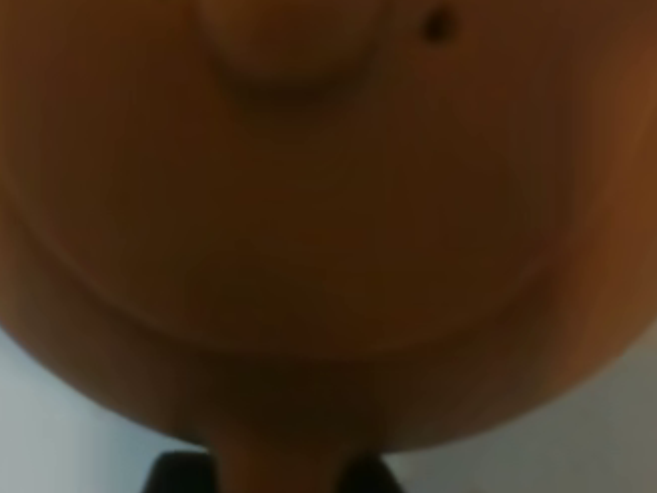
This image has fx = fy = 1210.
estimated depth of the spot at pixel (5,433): 27.7 centimeters
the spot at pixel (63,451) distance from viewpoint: 27.1 centimeters
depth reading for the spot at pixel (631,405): 20.2 centimeters
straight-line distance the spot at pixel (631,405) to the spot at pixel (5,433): 14.5 centimeters
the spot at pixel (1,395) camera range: 27.3 centimeters
